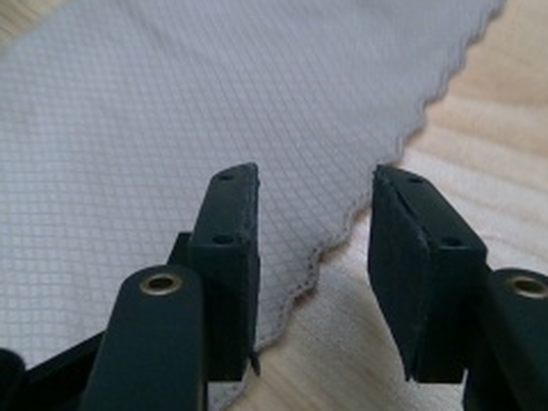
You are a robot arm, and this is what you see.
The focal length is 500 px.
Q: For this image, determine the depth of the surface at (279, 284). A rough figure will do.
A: 12 cm.
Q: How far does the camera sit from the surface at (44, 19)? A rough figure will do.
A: 17 cm.
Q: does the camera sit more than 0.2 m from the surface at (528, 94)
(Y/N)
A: N.
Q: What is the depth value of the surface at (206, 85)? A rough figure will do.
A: 15 cm.
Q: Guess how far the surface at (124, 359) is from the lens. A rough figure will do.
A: 6 cm.
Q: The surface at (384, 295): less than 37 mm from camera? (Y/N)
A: N.
